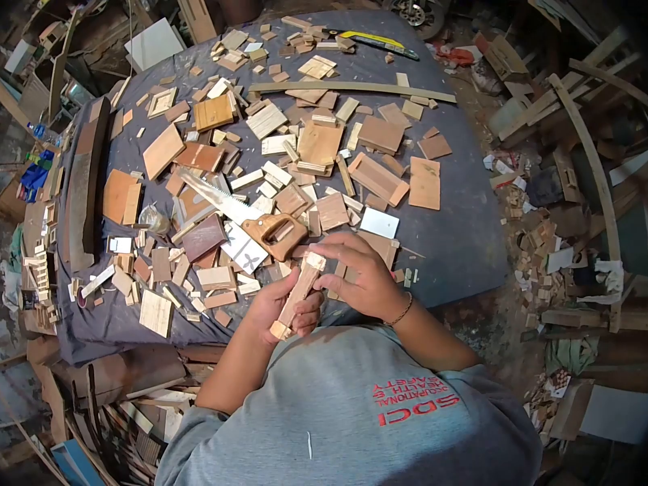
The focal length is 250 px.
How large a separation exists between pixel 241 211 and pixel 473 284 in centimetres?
65.1

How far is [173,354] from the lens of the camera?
1.060m

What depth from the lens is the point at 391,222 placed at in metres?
0.613

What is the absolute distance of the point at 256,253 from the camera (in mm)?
588

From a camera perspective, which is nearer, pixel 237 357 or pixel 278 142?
pixel 237 357

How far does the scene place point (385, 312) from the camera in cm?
31.9

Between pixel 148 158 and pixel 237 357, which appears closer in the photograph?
pixel 237 357

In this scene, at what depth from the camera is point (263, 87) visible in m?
0.638

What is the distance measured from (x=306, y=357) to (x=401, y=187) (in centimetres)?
47.1

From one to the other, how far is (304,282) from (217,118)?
592 mm

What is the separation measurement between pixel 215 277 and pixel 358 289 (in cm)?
41.7

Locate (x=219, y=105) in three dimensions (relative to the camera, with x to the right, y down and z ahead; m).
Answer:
(-0.313, -0.426, 0.631)

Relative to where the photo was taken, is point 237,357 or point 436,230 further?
point 436,230

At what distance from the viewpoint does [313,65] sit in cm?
67.4

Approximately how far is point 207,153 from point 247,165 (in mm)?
126

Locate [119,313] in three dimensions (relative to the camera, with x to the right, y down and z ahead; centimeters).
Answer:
(-66.7, 22.7, 58.7)

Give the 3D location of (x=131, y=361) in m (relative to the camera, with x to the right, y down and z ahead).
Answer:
(-1.016, 0.629, 0.913)

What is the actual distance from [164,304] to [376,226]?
2.022ft

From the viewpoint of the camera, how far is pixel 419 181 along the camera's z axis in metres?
0.623

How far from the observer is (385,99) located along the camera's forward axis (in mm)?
663

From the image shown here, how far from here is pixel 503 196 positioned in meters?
1.361
